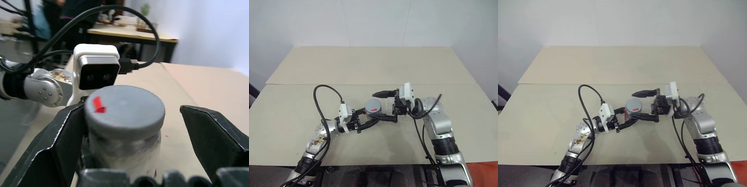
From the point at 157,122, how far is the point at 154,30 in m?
0.17

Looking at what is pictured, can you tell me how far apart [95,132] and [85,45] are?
0.340ft

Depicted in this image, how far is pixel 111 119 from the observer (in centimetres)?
7.7

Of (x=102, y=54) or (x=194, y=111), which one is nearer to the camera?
(x=194, y=111)

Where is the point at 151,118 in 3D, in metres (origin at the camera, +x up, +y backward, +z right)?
(-0.014, -0.082, 0.015)

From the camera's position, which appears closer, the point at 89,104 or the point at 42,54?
the point at 89,104

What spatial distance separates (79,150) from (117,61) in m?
0.10

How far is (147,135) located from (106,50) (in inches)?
4.14

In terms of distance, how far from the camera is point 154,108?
0.291ft

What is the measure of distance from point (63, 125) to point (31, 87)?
0.22m

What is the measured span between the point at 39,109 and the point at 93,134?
10.90 inches

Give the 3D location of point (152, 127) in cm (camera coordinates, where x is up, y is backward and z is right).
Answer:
(-1.8, -7.9, 1.6)

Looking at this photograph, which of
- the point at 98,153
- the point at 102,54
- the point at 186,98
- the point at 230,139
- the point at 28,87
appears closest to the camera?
the point at 230,139

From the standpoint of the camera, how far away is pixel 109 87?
0.11 meters

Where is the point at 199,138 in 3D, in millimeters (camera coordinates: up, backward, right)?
(-24, -82, 42)

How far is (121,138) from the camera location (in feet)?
0.25

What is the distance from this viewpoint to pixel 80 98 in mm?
174

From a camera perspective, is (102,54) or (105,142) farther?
(102,54)

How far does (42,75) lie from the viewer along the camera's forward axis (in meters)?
0.25

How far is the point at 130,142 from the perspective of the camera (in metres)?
0.08

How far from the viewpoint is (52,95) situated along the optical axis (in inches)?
9.58

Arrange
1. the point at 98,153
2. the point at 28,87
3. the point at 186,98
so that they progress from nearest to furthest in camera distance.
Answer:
the point at 98,153
the point at 28,87
the point at 186,98

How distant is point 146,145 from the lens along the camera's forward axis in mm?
82
